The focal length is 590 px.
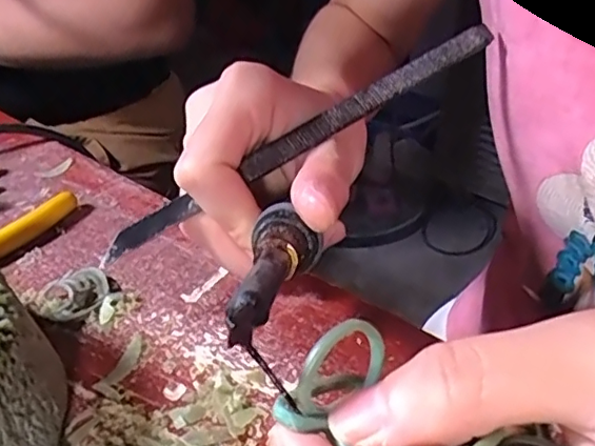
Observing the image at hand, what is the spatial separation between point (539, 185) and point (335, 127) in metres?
0.092

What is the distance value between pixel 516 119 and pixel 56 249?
0.642 feet

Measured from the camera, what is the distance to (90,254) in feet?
0.802

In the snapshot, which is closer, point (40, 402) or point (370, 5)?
point (40, 402)

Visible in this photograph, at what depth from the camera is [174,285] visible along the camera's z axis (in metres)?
0.227

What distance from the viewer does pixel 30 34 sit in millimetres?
476

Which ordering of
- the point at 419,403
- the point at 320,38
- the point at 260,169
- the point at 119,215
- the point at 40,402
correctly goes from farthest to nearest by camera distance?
1. the point at 320,38
2. the point at 119,215
3. the point at 260,169
4. the point at 40,402
5. the point at 419,403

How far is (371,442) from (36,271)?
171mm

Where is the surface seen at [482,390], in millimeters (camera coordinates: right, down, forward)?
(33, 30, 106)

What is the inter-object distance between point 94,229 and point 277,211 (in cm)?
11.0

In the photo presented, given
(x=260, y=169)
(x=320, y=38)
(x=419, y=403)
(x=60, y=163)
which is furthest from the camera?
(x=320, y=38)

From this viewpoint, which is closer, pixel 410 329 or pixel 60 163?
pixel 410 329

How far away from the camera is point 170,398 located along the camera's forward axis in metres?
0.185

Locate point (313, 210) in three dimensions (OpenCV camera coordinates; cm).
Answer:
(0.5, -0.4, 17.5)

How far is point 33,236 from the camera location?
0.250m

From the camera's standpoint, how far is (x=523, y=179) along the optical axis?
25.2cm

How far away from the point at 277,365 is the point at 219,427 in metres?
0.029

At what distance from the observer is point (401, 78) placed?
0.221 m

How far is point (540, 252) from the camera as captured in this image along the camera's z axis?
0.273 m

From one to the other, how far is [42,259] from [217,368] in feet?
0.320

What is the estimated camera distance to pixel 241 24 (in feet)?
6.954

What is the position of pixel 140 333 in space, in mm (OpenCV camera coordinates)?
(-55, 39, 206)

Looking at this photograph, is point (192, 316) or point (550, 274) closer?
point (192, 316)
